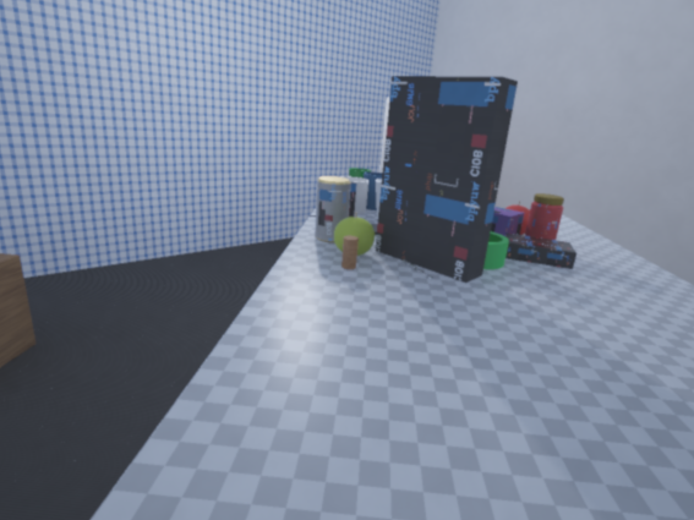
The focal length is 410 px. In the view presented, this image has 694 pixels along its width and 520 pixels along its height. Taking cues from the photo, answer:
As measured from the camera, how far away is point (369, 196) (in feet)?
3.669

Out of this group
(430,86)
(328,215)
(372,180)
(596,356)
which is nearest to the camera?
(596,356)

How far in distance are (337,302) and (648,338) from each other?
40.8 centimetres

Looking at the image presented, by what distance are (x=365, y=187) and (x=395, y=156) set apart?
13.94 inches

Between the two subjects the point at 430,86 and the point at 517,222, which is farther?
the point at 517,222

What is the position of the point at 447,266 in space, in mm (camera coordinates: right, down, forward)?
(167, 10, 681)

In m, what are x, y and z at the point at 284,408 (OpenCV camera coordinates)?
(-0.053, 0.127, 0.361)

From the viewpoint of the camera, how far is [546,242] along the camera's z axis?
80.4 cm

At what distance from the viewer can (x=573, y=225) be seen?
1.127 metres

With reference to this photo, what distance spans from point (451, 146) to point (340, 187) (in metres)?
0.232

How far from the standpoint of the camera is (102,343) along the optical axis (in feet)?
6.312

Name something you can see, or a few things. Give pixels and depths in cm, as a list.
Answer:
- cylinder [349, 252]: 67.4 cm
- can [331, 206]: 79.1 cm
- box [443, 170]: 65.1 cm

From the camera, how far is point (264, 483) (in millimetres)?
288

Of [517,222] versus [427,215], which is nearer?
[427,215]

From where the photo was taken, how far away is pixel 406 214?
2.359 feet

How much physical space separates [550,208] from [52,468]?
5.097 ft

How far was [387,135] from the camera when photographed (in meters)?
0.715

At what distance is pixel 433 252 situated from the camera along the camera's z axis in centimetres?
69.5
